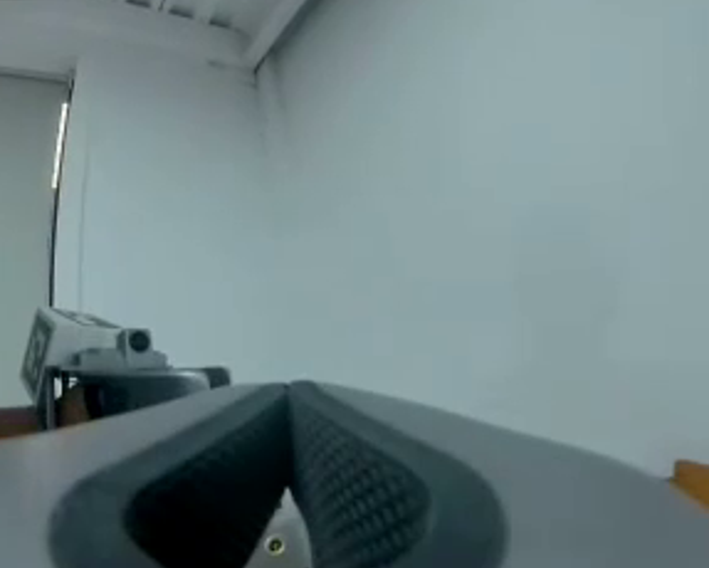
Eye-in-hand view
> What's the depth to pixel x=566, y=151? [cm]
approximately 82.2 cm
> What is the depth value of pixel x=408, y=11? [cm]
approximately 107.9 cm
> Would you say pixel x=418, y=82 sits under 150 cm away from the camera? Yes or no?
yes
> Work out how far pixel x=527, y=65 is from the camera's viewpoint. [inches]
approximately 33.4 in
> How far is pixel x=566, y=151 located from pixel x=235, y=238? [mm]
approximately 1225 mm
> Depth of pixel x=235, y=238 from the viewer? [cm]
approximately 151.1 cm
